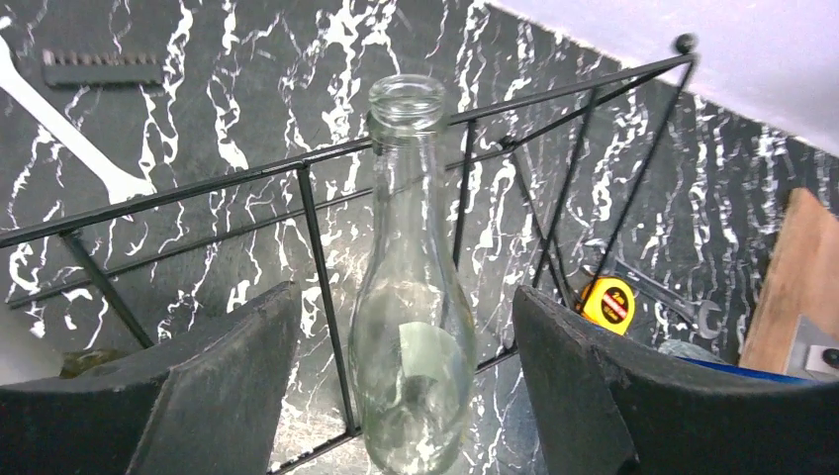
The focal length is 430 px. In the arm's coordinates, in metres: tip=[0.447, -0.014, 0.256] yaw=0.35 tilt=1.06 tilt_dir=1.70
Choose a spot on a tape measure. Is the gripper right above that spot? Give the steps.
Tape measure: pixel (609, 306)
Going straight down, the gripper lands at: (310, 298)
Offset right in the picture ~ 0.307 m
Offset up in the picture ~ -0.009 m
Picture right, in the arm's axes = (cos(yaw), sin(yaw)) = (cos(0.35), sin(0.35)) = (0.939, 0.343)
Picture up, in the arm's axes = (-sin(yaw), cos(yaw)) = (-0.343, 0.939)
Move = offset right * picture right + offset up * picture up = 0.307 * (0.939, 0.343) + (-0.009) * (-0.343, 0.939) = (0.291, 0.097) m
New position = tip + move = (0.447, -0.014) + (0.291, 0.097) = (0.738, 0.083) m
Length of the move = sqrt(0.291**2 + 0.097**2) = 0.307 m
Lined up (within 0.02 m)? 0.307 >= 0.02, so no
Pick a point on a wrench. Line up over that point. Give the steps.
Wrench: pixel (124, 185)
Going straight down, the gripper lands at: (310, 298)
Offset right in the picture ~ -0.142 m
Offset up in the picture ~ 0.083 m
Picture right, in the arm's axes = (cos(yaw), sin(yaw)) = (cos(0.35), sin(0.35)) = (0.939, 0.343)
Picture up, in the arm's axes = (-sin(yaw), cos(yaw)) = (-0.343, 0.939)
Move = offset right * picture right + offset up * picture up = -0.142 * (0.939, 0.343) + 0.083 * (-0.343, 0.939) = (-0.162, 0.029) m
New position = tip + move = (0.447, -0.014) + (-0.162, 0.029) = (0.285, 0.015) m
Length of the move = sqrt((-0.162)**2 + 0.029**2) = 0.165 m
Lined up before moving (within 0.02 m)? 0.165 >= 0.02, so no
